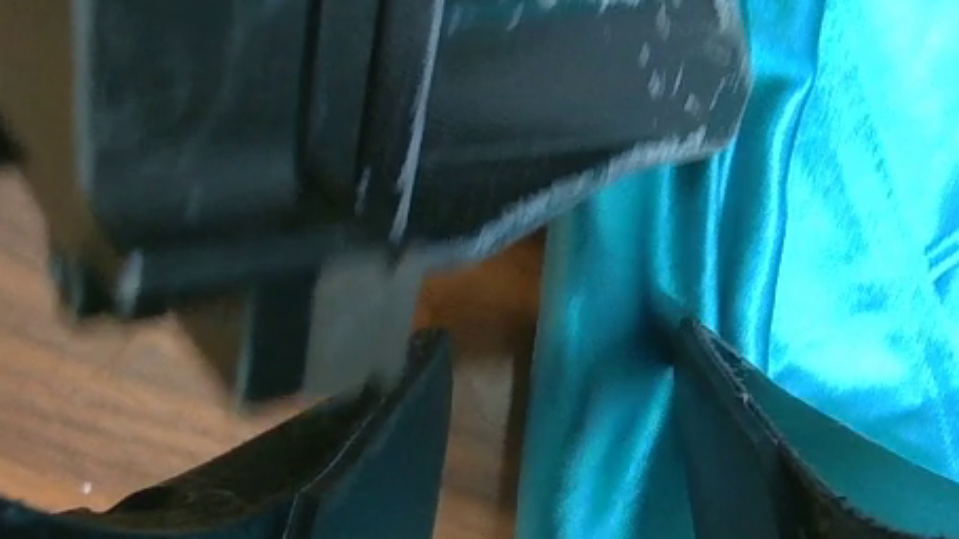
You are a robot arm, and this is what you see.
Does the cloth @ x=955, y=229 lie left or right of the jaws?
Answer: right
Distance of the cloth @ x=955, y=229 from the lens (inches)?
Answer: 6
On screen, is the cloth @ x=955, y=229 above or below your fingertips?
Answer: above
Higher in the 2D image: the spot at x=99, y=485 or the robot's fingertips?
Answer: the robot's fingertips
